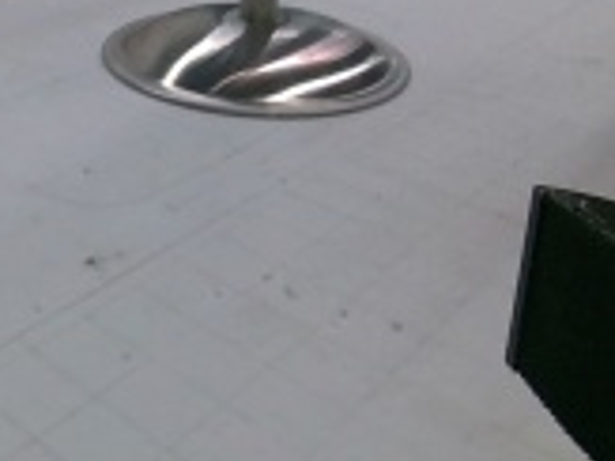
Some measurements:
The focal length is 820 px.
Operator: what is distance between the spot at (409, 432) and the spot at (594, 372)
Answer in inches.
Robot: 4.4 inches
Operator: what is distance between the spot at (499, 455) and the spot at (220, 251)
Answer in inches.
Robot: 3.9 inches
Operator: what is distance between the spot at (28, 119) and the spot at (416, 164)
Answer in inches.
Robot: 6.1 inches
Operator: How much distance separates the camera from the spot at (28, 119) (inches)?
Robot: 12.8 inches
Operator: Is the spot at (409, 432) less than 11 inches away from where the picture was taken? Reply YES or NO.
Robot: YES
